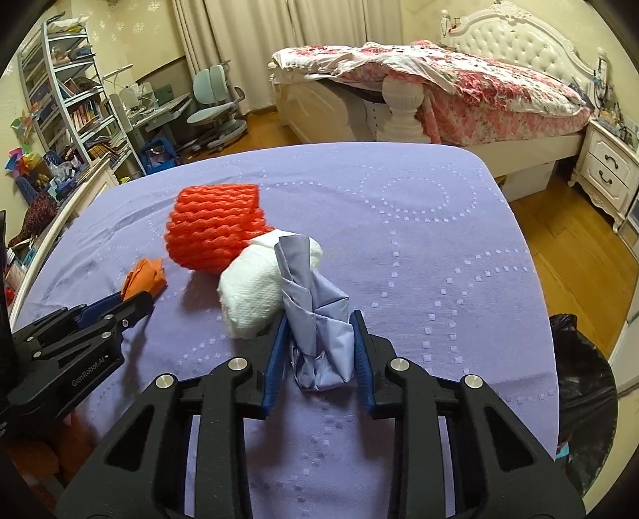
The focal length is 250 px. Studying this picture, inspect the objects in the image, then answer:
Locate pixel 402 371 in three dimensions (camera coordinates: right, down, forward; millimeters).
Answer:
(27, 37, 72)

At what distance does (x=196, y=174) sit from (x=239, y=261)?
0.809ft

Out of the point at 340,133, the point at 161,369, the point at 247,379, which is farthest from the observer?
the point at 340,133

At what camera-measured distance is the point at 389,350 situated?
0.283 feet

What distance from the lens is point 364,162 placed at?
233 millimetres

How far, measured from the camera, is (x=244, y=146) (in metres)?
1.842

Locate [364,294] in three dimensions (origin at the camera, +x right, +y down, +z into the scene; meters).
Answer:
(0.025, 0.021, 0.139)

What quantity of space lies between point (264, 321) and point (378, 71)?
1.727ft

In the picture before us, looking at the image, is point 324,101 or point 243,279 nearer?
point 243,279

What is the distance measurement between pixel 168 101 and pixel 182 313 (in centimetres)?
279.3

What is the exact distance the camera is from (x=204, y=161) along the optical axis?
0.323 meters

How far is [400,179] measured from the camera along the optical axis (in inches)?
8.03

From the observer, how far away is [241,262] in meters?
0.122

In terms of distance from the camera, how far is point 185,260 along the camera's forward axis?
142 millimetres

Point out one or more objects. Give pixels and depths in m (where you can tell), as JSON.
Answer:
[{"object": "white wad", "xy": [256, 292], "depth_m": 0.111}, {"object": "black trash bag", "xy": [583, 379]}, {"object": "red net", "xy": [215, 227]}, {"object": "pale blue crumpled wad", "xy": [323, 343], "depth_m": 0.100}]

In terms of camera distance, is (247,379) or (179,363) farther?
(179,363)

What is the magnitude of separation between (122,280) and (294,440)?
0.709 ft

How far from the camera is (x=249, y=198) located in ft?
0.491
